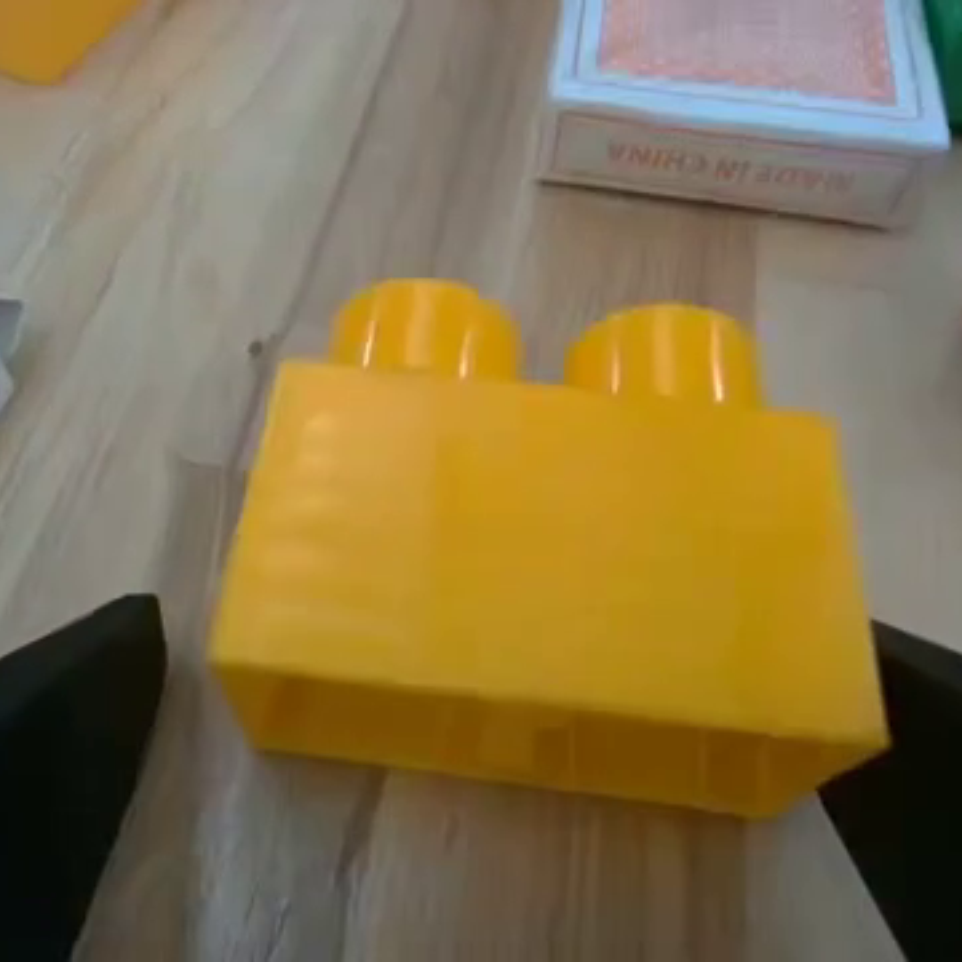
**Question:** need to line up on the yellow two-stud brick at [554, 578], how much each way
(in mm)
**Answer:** Right: 5mm, up: 19mm.

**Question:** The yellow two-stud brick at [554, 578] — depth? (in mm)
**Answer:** 84mm.

